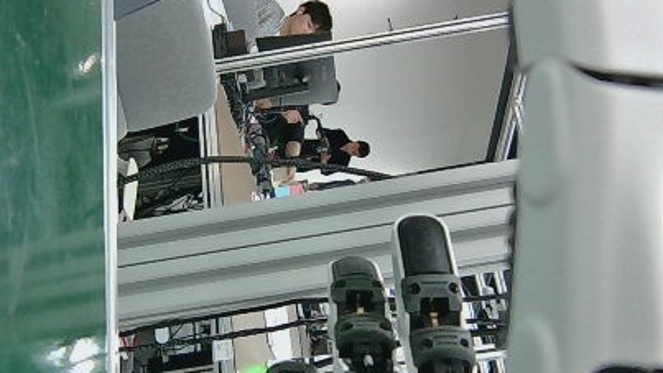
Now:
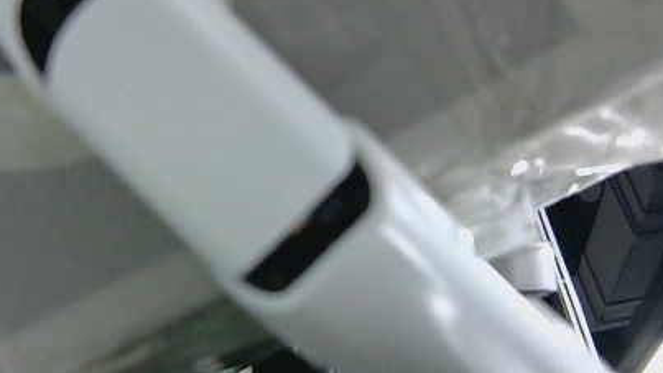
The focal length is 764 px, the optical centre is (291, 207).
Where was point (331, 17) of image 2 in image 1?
out of view
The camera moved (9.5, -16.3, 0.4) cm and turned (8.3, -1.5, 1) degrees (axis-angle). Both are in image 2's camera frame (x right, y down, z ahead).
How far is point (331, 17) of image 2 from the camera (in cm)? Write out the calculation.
Match in image 1: out of view, so can't triangulate
Estimated depth ≈ 9.4 cm
